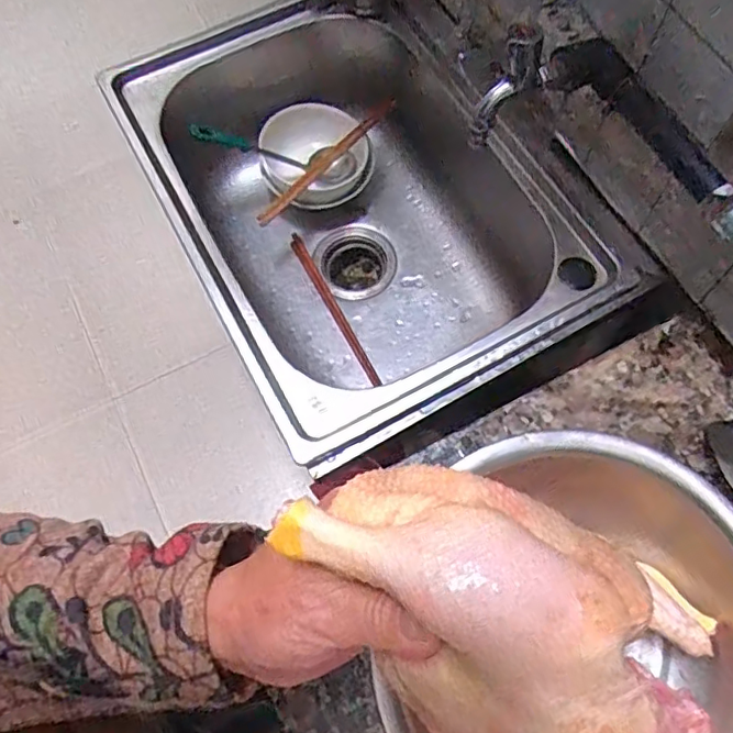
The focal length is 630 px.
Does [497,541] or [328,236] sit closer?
[497,541]

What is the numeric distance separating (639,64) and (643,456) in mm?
315

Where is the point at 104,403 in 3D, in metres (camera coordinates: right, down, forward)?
(-0.550, 0.079, 1.338)

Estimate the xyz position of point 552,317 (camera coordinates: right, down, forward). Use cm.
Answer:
(17.4, -4.6, 58.4)

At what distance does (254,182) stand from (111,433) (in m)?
0.765

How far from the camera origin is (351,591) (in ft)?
0.738

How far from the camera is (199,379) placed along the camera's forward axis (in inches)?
53.83

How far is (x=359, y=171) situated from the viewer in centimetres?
77.6

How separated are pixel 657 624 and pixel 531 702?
0.296m

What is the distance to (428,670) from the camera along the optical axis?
21.4 cm

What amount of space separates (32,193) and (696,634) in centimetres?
156.6

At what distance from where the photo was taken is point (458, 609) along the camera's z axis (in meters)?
0.186

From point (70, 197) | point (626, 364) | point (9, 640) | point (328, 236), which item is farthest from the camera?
point (70, 197)

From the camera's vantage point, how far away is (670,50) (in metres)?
0.476

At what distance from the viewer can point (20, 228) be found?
146.5cm

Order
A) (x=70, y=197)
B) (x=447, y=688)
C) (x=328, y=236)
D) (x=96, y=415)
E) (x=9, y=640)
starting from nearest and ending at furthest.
(x=447, y=688) < (x=9, y=640) < (x=328, y=236) < (x=96, y=415) < (x=70, y=197)

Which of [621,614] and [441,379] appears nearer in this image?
[621,614]

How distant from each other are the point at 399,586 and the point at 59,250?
1517mm

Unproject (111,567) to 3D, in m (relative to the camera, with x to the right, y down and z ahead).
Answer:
(-0.120, 0.095, 0.300)

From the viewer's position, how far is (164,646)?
0.265m

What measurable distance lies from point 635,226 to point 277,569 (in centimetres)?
49.0

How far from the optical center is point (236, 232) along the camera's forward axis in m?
0.831

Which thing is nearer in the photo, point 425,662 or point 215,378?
point 425,662
